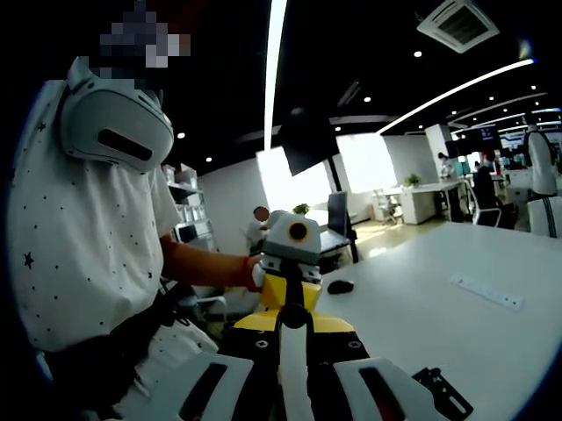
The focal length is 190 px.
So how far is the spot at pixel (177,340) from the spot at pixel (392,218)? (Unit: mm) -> roughly 4797 mm
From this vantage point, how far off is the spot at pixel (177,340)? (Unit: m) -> roughly 0.184 m
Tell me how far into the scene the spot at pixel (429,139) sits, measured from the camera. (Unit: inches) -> roughly 169.9 in
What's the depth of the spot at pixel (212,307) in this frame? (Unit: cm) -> roughly 135.5 cm
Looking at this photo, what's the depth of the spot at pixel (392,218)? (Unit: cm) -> roughly 414.8 cm
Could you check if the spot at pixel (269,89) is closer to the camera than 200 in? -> yes
